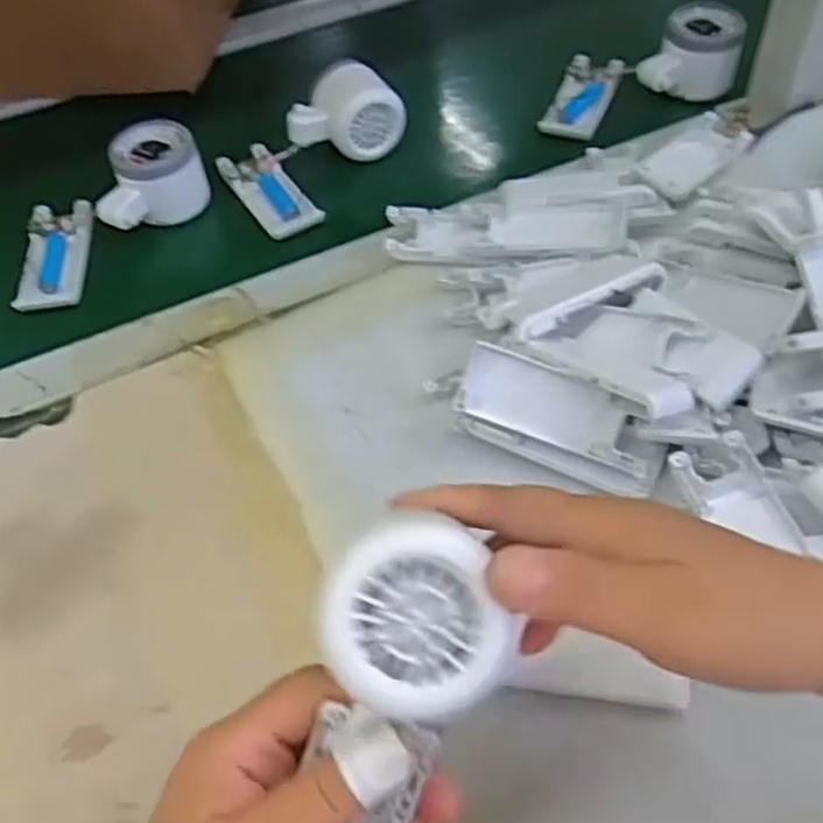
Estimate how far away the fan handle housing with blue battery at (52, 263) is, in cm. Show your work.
Opposite edges: (75, 200), (52, 309)
Physical span ≈ 7.9 cm
Span in the image = √((75 − 52)² + (309 − 200)²) = 111 px
Focal length ≈ 810 px
Depth = focal length × physical span / span in the image = 810 × 7.9 / 111 = 57.6 cm
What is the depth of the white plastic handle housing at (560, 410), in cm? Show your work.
Opposite edges: (460, 379), (662, 465)
Physical span ≈ 11.6 cm
Span in the image = √((662 − 460)² + (465 − 379)²) = 220 px
Depth = focal length × physical span / span in the image = 810 × 11.6 / 220 = 42.7 cm
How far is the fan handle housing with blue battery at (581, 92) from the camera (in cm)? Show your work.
Opposite edges: (612, 59), (569, 139)
Physical span ≈ 7.4 cm
Span in the image = √((612 − 569)² + (139 − 59)²) = 91 px
Depth = focal length × physical span / span in the image = 810 × 7.4 / 91 = 65.9 cm
